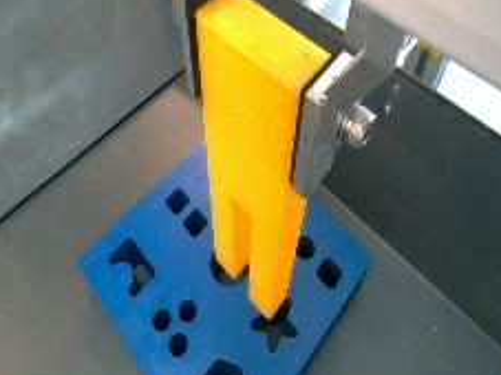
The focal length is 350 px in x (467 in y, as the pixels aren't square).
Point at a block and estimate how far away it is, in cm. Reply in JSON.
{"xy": [254, 67], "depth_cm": 11.7}
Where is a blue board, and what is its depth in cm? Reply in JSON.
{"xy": [219, 371], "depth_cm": 34.0}
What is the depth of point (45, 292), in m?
0.40
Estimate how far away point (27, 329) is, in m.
0.38
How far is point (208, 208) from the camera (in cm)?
39.3
